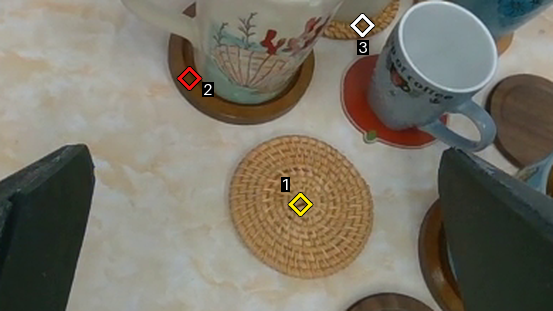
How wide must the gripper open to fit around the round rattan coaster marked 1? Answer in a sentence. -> For the round rattan coaster marked 1, the width is 10.1 cm.
